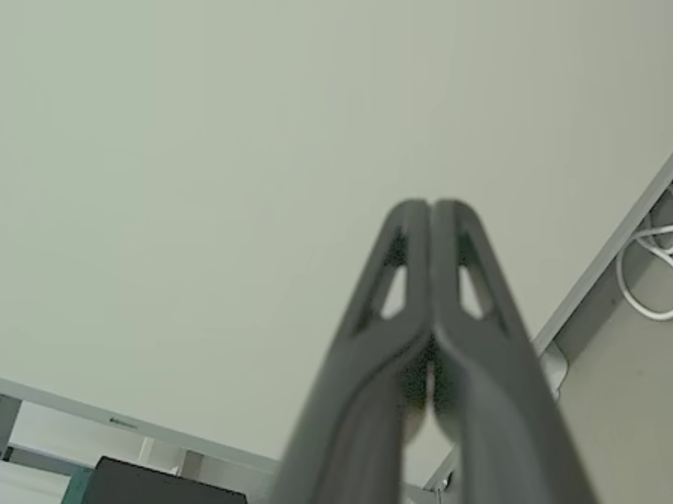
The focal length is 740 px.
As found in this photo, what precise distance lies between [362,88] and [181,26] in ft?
0.586

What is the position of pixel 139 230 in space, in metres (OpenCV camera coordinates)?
(-0.210, -0.025, 0.833)

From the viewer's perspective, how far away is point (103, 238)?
83.9cm

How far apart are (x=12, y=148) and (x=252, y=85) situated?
0.830 feet

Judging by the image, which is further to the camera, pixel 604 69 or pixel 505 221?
pixel 505 221

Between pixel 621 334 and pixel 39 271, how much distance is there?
67.7 cm

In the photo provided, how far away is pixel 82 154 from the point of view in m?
0.780

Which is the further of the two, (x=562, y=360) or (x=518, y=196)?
(x=562, y=360)

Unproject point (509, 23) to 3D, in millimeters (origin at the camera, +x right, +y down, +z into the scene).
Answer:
(166, -220, 678)

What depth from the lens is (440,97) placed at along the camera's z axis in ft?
2.383

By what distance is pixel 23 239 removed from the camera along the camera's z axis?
84.5cm

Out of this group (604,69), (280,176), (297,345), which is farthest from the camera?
(297,345)

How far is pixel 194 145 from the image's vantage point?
0.769 meters

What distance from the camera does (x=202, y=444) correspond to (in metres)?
1.022

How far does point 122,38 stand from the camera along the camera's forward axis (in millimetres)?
707

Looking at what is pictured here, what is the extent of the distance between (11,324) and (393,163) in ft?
1.599

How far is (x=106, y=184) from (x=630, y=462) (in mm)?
633

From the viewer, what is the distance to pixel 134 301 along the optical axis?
888mm

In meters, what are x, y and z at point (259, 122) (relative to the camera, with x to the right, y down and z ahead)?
(-0.076, -0.131, 0.751)

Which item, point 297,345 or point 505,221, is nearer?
point 505,221

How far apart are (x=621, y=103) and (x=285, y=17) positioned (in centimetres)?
35.0

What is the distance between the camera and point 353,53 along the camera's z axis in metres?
0.704

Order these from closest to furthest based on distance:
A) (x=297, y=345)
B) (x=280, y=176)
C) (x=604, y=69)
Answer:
(x=604, y=69) < (x=280, y=176) < (x=297, y=345)
